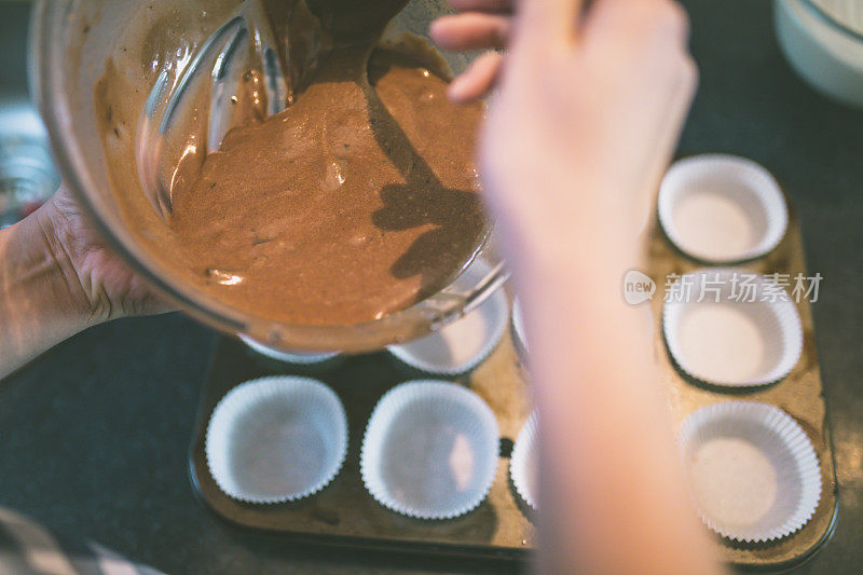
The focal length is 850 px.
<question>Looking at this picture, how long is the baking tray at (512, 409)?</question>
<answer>around 12.4 inches</answer>
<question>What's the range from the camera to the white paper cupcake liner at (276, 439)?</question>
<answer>around 17.4 inches</answer>
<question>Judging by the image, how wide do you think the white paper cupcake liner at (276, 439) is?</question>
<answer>around 2.9 inches</answer>
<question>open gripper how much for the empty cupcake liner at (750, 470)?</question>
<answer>around 2.6 inches</answer>
